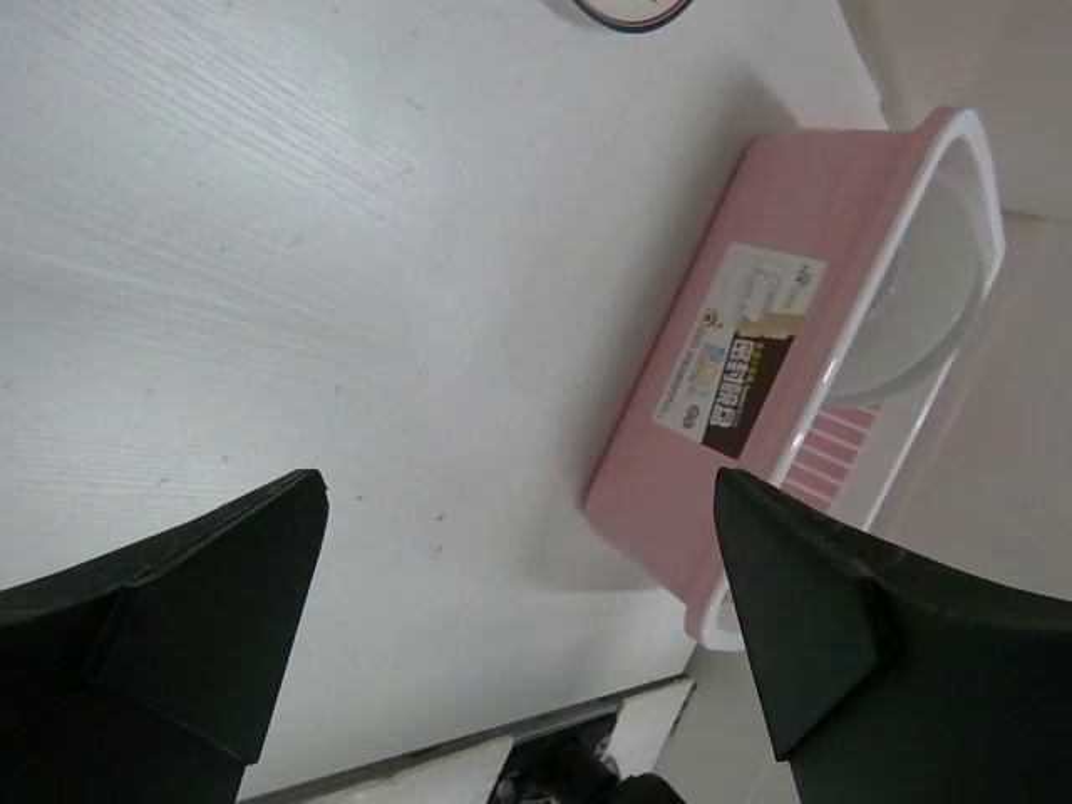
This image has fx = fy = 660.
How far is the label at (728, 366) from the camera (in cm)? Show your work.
Physical span ≈ 14.8 cm
Edges: (695, 441), (779, 253)
Span in pixels = √((779 − 695)² + (441 − 253)²) = 206 px
Depth = focal length × physical span / span in pixels = 660 × 14.8 / 206 = 47.4 cm
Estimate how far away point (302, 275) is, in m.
0.308
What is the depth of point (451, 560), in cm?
46.4
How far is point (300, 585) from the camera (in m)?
0.136
